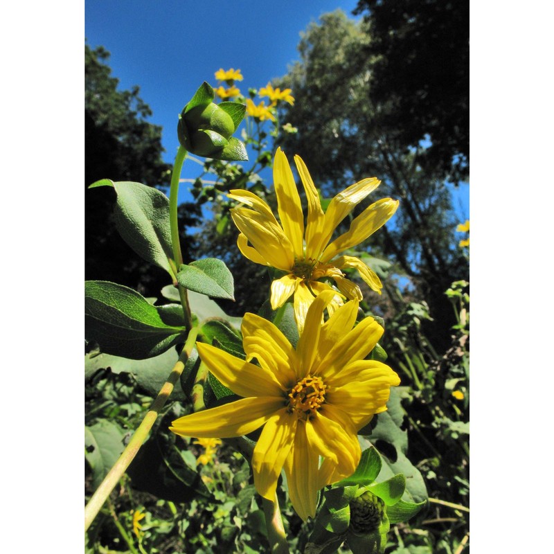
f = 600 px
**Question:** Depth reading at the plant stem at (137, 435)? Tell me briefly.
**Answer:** The plant stem at (137, 435) sits about 0.196m away.

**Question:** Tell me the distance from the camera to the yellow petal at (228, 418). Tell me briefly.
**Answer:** Approximately 0.204m.

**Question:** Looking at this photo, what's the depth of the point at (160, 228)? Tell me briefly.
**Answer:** About 0.265m from the camera.

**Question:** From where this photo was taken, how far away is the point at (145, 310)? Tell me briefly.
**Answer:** Around 0.255m.

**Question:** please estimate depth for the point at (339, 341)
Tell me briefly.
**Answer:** Depth: 0.220m.

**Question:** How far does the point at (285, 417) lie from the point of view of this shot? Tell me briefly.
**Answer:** Estimated at 0.216m.

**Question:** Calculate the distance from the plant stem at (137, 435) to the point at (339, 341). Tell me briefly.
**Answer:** Roughly 0.078m in a straight line.

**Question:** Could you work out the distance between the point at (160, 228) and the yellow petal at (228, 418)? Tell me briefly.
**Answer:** About 0.100m, straight-line.

